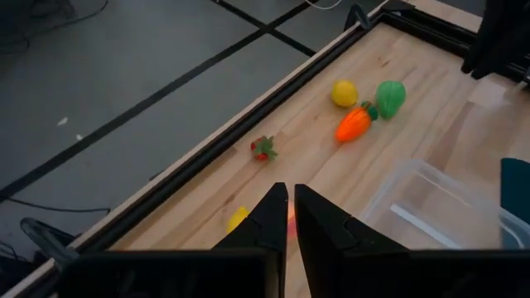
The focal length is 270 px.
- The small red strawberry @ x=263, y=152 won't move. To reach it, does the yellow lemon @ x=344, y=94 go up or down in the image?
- down
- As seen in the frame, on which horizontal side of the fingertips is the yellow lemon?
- right
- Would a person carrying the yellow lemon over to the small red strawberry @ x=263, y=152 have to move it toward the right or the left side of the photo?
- left
